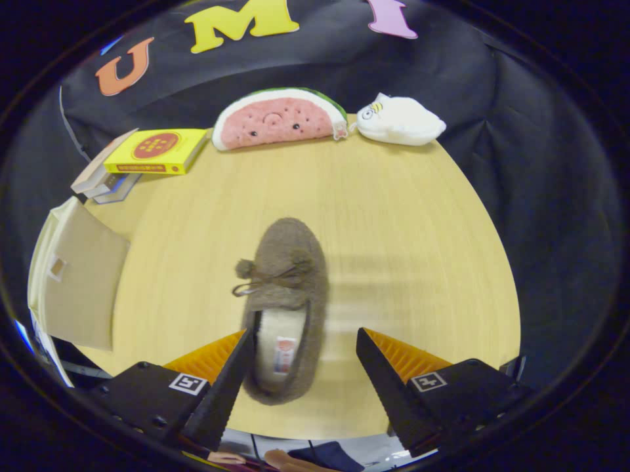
distance from camera to the white plush at [399, 120]	344 mm
additional distance the watermelon plush at [276, 119] beyond the round wooden table at [396, 217]	57 mm
the watermelon plush at [276, 119]–the yellow box at [157, 151] distance	329 mm
the yellow box at [157, 151] camera distance	385 mm
d(the white plush at [399, 120], the round wooden table at [396, 217])	245 mm
the point at [333, 294] depth estimate	251 mm
d(the point at [449, 292], the point at [421, 240])	98 mm
